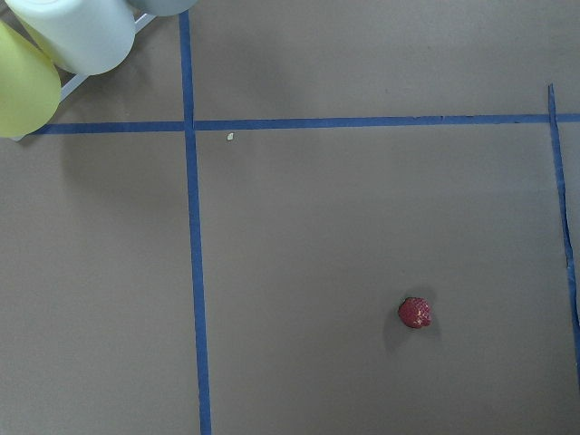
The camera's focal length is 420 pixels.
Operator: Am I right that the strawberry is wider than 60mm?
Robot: no
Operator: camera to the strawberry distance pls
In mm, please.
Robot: roughly 405mm
